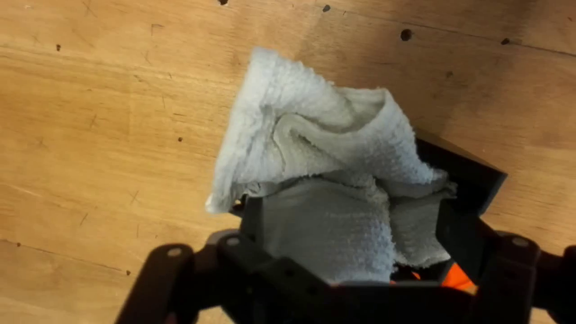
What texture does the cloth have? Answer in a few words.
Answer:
Fuzzy, looped terry texture
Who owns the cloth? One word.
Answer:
Unknown
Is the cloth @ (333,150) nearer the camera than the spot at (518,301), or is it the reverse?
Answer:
the spot at (518,301)
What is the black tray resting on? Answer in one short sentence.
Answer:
The black tray is resting on a wooden surface.
